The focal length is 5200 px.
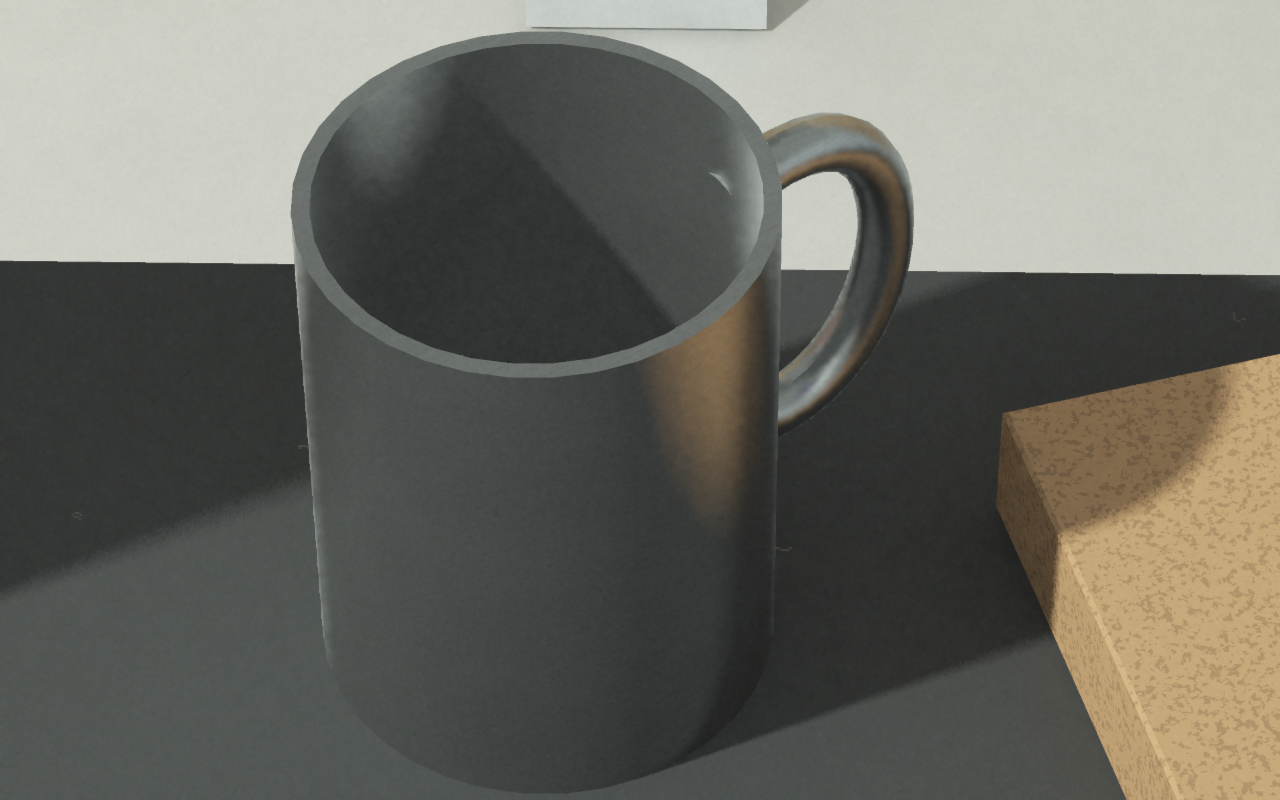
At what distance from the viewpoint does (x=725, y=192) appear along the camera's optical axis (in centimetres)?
85.9

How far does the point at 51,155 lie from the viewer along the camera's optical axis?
227.6 cm

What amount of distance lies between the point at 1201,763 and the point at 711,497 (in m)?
0.092

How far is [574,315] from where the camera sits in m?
0.904

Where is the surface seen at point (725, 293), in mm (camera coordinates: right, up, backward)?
(13, 17, -818)

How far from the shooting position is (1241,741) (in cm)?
85.5

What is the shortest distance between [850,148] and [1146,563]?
8.7 cm

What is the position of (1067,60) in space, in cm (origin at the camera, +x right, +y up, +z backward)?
(19.0, 15.1, -231.4)

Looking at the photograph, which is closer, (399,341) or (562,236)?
(399,341)

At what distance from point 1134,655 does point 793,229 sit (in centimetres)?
138.0

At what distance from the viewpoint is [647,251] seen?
0.886 m

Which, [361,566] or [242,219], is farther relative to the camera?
[242,219]

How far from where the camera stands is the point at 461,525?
83.4 cm

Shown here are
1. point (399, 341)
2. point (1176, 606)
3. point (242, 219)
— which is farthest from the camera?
point (242, 219)

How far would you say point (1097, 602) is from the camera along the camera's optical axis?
875mm

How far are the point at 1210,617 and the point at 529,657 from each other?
116 mm

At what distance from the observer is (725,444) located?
0.838m

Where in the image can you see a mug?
(577,490)
